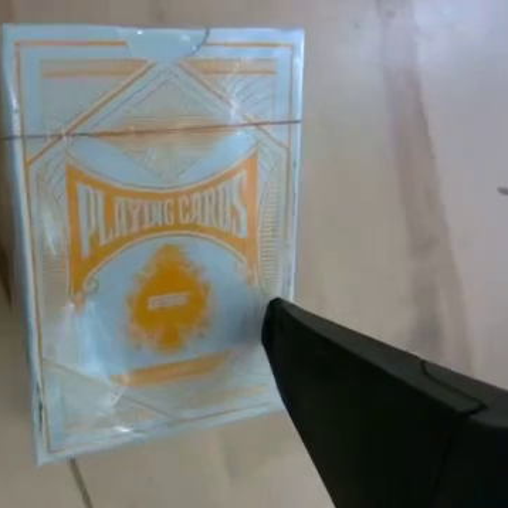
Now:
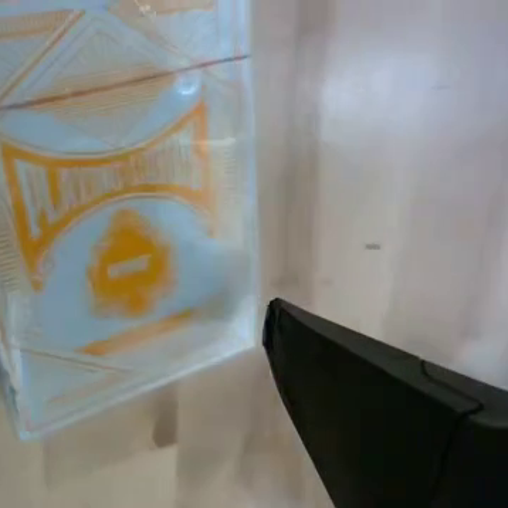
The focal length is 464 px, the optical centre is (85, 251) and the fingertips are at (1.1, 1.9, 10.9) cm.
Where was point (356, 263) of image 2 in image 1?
[491, 208]
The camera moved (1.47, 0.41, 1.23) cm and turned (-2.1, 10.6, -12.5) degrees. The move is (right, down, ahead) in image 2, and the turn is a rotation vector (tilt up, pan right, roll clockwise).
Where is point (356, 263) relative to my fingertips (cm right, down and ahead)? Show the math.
Match in image 1: (491, 208)
Lens distortion: too large to triangulate
Depth by eye ≈ 15.7 cm
Right of the camera = (x - centre x) * depth / focal length = (356 - 85) * 15.7 / 464 = 9.2 cm
Down from the camera = (y - centre y) * depth / focal length = (263 - 251) * 15.7 / 464 = 0.4 cm
From the fingertips = (right, down, depth) - fingertips = (9.2, 0.4, 15.7) - (1.1, 1.9, 10.9) = (8.1, -1.5, 4.8) cm
Between the fingers? no
